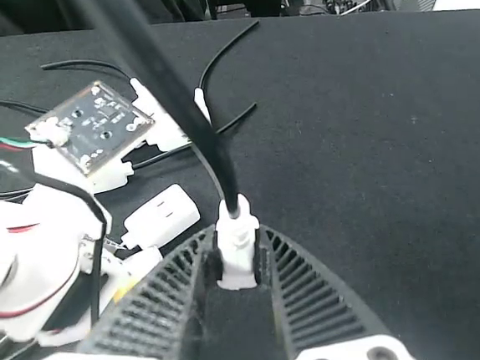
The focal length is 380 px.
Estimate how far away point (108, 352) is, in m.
0.080
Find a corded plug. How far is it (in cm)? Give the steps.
Pixel: (236, 261)
Endpoints: (217, 241), (255, 241)
Span in pixels = 255 - 217 = 38 px
True span ~ 1.2 cm
Distance from the camera = focal length * true span / span in pixels = 380 * 1.2 / 38 = 12.0 cm
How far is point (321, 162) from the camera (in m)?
0.313
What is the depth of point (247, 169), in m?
0.314
